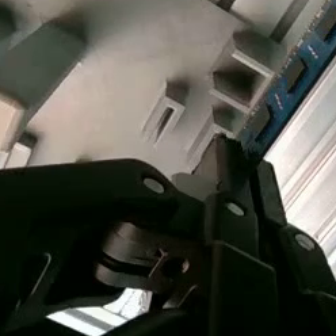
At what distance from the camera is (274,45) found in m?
0.34

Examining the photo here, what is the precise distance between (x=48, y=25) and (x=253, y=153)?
0.761 ft

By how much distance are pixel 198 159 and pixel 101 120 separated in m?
0.07

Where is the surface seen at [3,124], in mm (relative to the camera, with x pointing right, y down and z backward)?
(-69, -18, -233)

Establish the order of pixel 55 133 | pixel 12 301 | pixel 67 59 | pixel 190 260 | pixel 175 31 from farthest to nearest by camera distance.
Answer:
pixel 55 133 > pixel 175 31 > pixel 67 59 > pixel 190 260 > pixel 12 301

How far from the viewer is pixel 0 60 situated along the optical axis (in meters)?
0.26

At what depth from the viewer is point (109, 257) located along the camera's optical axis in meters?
0.11

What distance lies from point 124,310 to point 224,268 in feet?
1.26

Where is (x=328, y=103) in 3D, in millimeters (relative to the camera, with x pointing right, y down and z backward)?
(109, -43, -364)

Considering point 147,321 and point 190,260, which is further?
point 190,260

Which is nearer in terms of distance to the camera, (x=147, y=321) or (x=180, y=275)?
(x=147, y=321)

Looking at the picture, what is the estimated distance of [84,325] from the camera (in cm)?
47.1

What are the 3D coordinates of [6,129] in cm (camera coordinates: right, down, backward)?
(-6.8, -1.6, -23.4)

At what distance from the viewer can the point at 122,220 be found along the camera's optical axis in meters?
0.11

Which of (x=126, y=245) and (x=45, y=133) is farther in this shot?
(x=45, y=133)

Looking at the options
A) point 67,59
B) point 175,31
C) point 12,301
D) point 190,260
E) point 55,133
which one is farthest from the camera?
point 55,133

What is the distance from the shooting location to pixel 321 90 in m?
0.36

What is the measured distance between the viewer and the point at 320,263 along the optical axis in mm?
122

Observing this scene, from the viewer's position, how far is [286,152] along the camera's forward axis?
38.3 centimetres

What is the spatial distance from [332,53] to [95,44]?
23.3 cm

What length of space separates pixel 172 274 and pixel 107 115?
272mm

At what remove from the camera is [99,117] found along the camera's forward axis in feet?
1.23

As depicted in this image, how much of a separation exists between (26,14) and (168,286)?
282 millimetres
